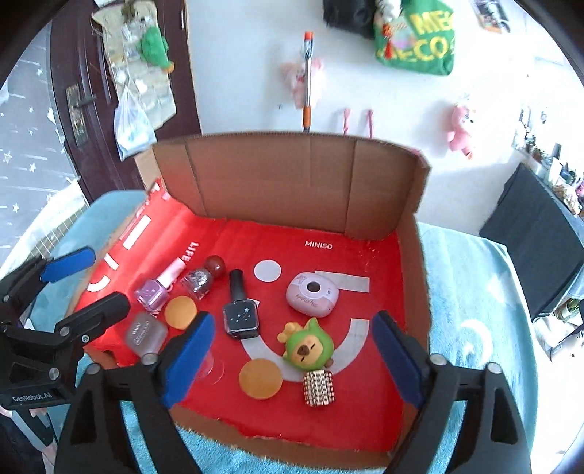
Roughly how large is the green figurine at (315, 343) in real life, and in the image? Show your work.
True size ≈ 3.9 cm
Endpoints: (285, 350), (332, 340)
Apparent size = sqrt((332 - 285)^2 + (350 - 340)^2) = 48 px
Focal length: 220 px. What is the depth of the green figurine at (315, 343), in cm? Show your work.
Depth = focal length * true size / apparent size = 220 * 3.9 / 48 = 17.9 cm
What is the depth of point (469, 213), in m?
0.985
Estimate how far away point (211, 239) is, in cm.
30.0
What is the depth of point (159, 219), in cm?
29.2
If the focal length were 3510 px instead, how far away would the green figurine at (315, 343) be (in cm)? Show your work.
Depth = focal length * true size / apparent size = 3510 * 3.9 / 48 = 285.2 cm
